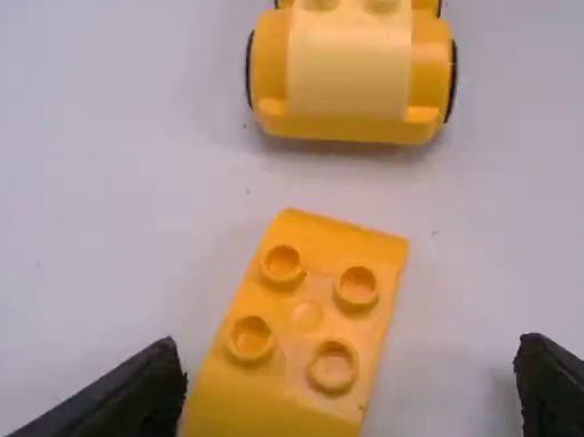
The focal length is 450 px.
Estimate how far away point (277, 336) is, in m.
0.086
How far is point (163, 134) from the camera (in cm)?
14.5
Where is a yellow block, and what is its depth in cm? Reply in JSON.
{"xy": [281, 394], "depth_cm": 8.1}
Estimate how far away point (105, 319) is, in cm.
11.0
